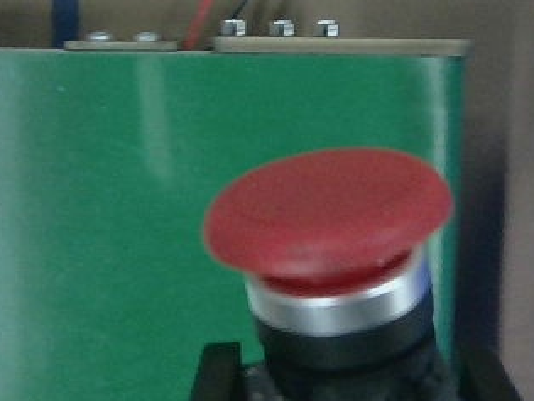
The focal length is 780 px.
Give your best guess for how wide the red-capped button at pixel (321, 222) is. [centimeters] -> 4.2
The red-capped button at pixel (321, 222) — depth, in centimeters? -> 13.0
